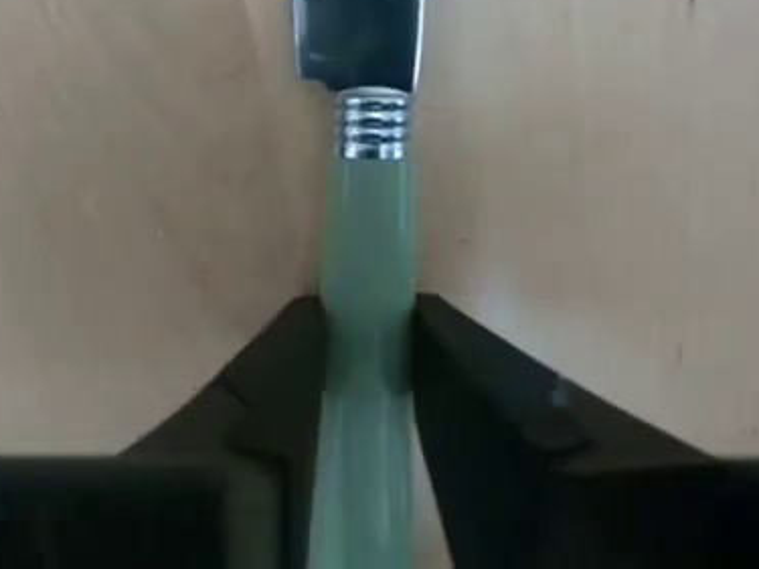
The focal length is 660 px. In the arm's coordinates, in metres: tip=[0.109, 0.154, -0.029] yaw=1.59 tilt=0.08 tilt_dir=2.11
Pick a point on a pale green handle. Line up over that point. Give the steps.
Pale green handle: at (367, 278)
Going straight down, the gripper lands at: (362, 319)
Offset right in the picture ≈ -0.003 m
Offset up in the picture ≈ 0.014 m
Picture right, in the arm's axes = (cos(yaw), sin(yaw)) = (cos(1.59), sin(1.59)) = (-0.019, 1.000)
Picture up, in the arm's axes = (-sin(yaw), cos(yaw)) = (-1.000, -0.019)
Move = offset right * picture right + offset up * picture up = -0.003 * (-0.019, 1.000) + 0.014 * (-1.000, -0.019) = (-0.014, -0.003) m
New position = tip + move = (0.109, 0.154) + (-0.014, -0.003) = (0.095, 0.151) m
Distance to move = sqrt((-0.014)^2 + (-0.003)^2) = 0.014 m
Lined up before moving (within 0.02 m)? 0.014 < 0.02, so yes
